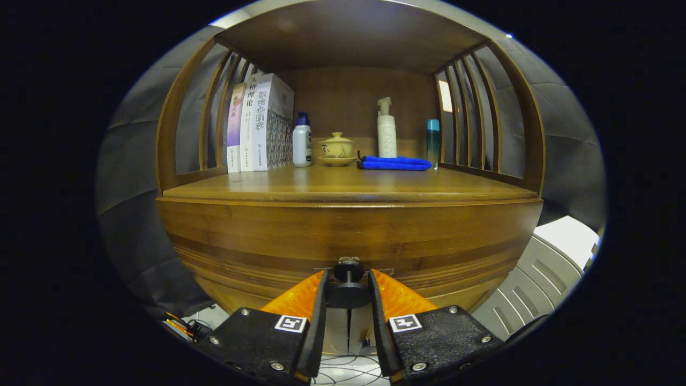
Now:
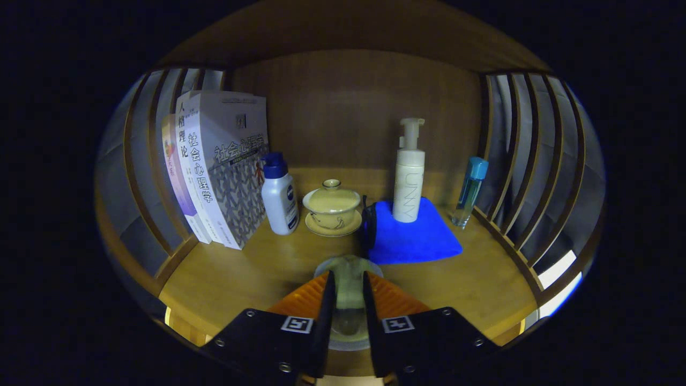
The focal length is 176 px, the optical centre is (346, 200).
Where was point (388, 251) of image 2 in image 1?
[376, 160]
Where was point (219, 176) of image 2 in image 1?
[270, 117]
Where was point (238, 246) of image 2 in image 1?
[266, 168]
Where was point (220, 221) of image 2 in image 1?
[260, 144]
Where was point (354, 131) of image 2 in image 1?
[350, 114]
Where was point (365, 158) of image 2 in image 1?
[357, 131]
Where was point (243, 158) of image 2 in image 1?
[281, 118]
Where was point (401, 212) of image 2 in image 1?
[384, 153]
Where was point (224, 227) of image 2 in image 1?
[262, 148]
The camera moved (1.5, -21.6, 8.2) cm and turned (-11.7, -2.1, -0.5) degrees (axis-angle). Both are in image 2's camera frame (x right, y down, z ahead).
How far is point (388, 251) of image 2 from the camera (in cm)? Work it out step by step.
Same point in image 1: (376, 160)
Lens distortion: too large to triangulate
Depth by eye ≈ 20.7 cm
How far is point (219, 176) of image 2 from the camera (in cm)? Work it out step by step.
Same point in image 1: (270, 117)
Lens distortion: too large to triangulate
Depth by eye ≈ 17.4 cm
